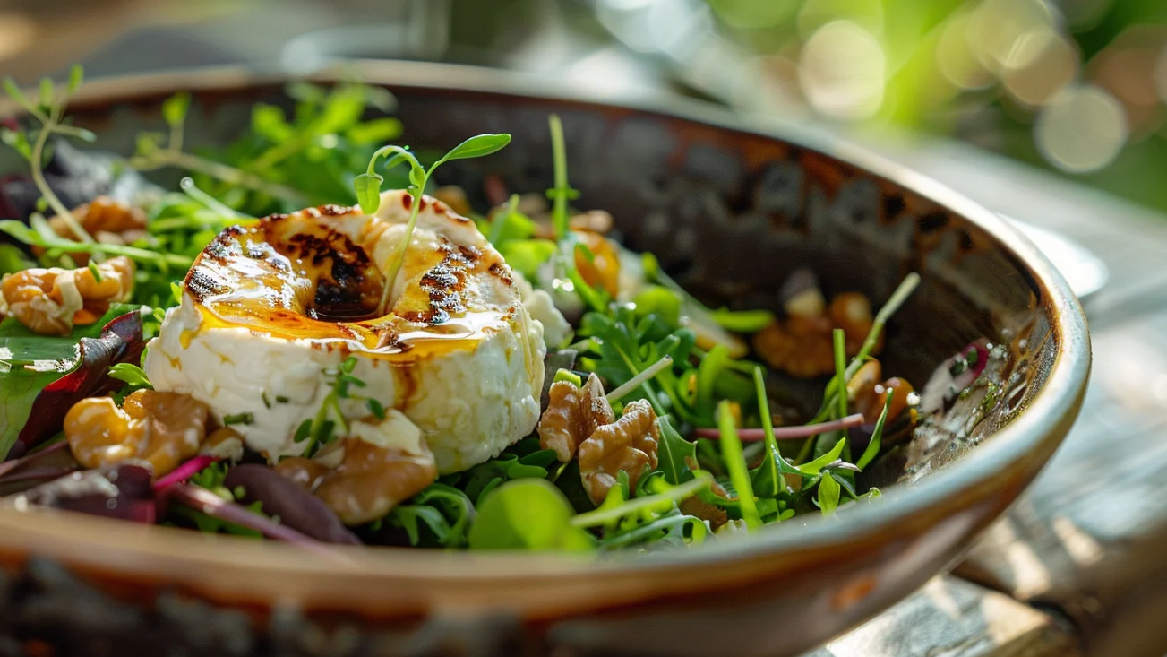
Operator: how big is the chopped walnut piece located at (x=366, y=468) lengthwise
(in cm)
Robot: 2.4 centimetres
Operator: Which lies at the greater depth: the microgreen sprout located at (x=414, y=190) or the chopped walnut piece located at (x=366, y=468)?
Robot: the microgreen sprout
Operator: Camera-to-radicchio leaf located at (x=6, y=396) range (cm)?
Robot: 27.2 centimetres
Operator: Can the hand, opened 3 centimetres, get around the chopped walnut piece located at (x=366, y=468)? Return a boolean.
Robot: true
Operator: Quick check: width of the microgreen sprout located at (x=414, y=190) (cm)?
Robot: 1.3 centimetres
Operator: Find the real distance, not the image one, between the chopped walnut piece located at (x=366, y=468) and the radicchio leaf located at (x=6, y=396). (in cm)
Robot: 7.5 centimetres
